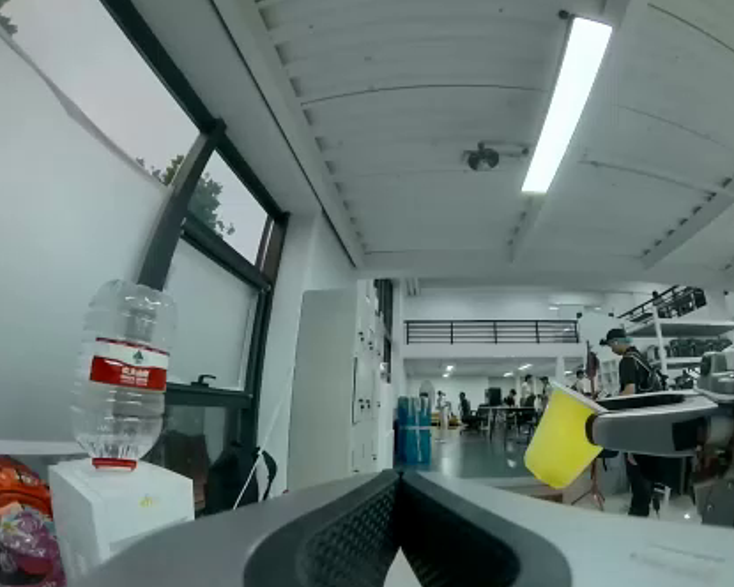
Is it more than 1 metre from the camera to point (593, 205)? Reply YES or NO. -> YES.
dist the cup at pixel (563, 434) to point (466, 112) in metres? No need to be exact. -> 2.0 metres.
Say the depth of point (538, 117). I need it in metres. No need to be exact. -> 1.5 metres.
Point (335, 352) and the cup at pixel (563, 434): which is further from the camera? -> Point (335, 352).
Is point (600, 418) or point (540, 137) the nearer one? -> Point (600, 418).
